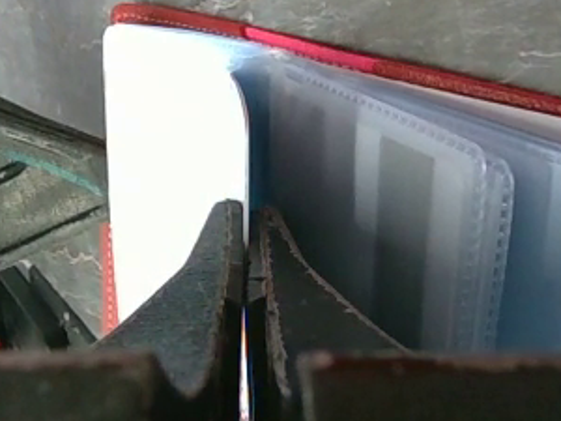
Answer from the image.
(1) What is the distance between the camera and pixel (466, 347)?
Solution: It's 12 cm away.
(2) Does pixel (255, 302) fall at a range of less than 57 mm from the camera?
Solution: no
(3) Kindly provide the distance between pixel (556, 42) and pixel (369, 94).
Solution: Around 3 cm.
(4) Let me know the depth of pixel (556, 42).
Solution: The camera is 10 cm from pixel (556, 42).
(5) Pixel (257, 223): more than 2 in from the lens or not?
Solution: yes
